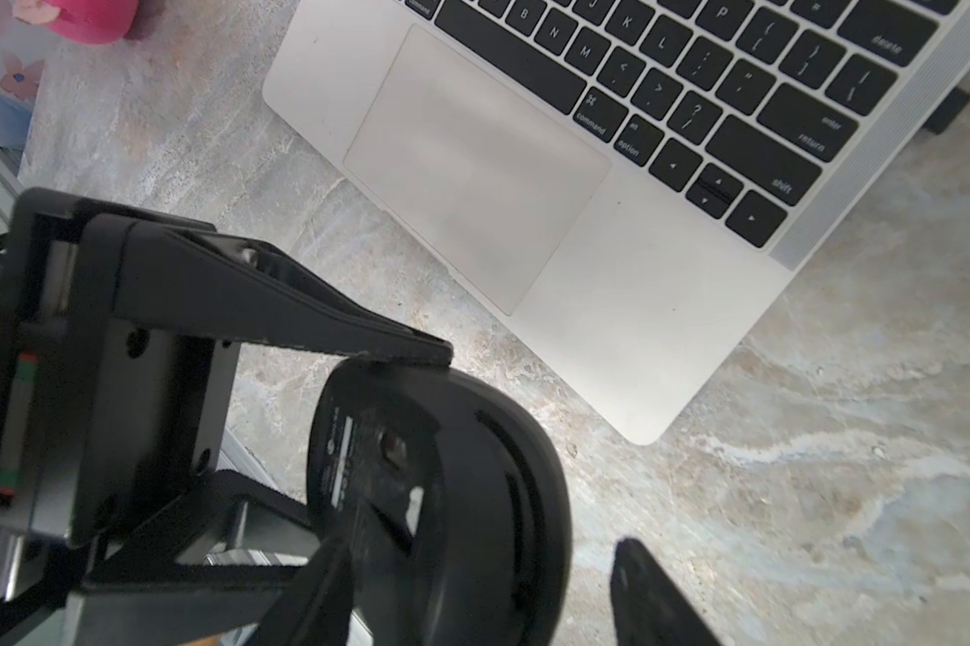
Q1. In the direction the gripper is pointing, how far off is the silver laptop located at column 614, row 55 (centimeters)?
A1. 18.9 cm

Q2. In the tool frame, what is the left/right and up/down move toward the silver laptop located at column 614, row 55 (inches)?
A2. right 2.2 in; up 2.9 in

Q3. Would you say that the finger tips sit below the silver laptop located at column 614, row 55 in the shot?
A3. yes

